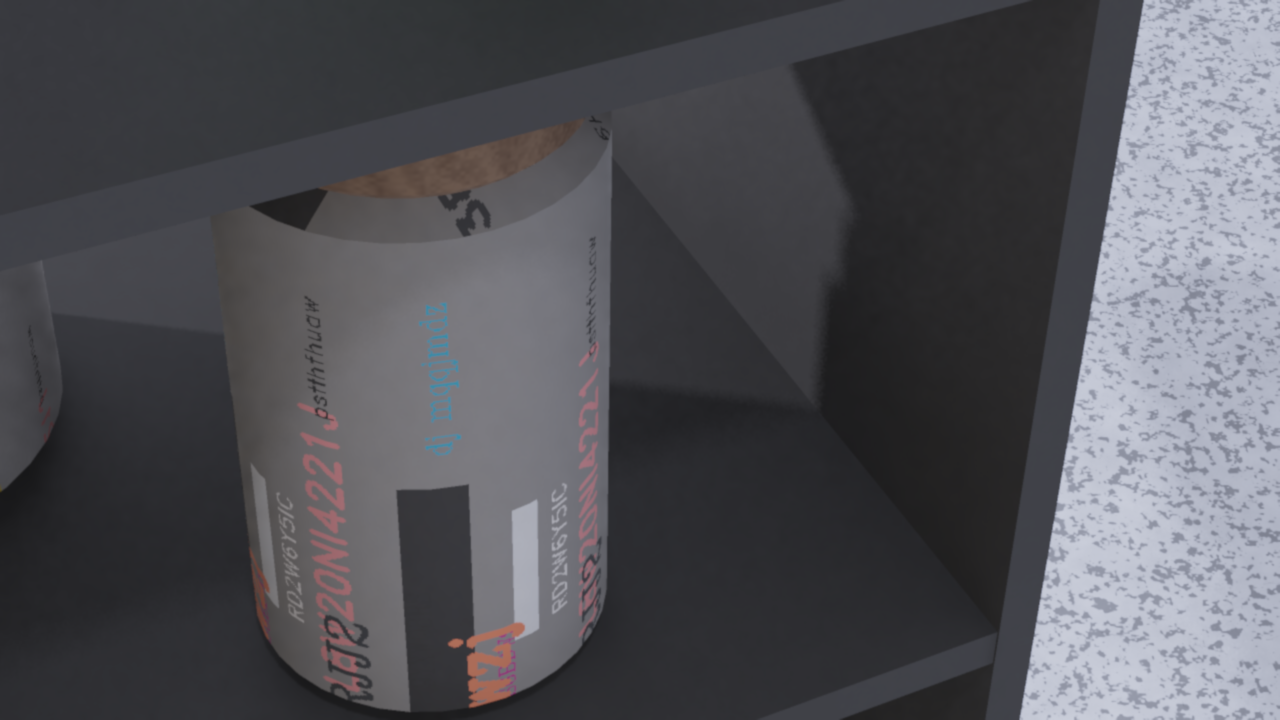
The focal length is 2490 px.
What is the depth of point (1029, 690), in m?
1.867
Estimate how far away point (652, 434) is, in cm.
51.1
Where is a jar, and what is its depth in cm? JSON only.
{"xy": [427, 416], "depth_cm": 39.9}
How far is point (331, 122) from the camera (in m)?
0.331
